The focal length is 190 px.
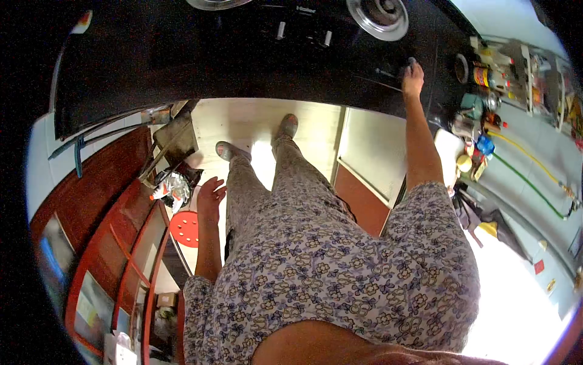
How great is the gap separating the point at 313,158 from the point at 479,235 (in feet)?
4.29

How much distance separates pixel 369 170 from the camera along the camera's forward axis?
106.1 cm

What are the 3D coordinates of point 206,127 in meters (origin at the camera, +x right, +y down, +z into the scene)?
(-0.674, -0.375, 1.007)

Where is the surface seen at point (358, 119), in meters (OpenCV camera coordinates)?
(0.293, -0.417, 1.097)

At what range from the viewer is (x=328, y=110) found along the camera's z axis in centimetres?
132.9

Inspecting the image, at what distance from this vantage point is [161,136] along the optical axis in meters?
0.87

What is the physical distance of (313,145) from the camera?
1.42m

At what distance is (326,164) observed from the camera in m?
1.50

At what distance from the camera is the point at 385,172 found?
1.00 m

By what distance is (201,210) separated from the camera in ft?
1.24

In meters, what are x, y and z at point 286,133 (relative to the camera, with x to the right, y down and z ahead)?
(-0.161, -0.330, 1.136)

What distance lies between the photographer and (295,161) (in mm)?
675

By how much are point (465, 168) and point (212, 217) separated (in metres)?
1.03

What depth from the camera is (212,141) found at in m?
1.09
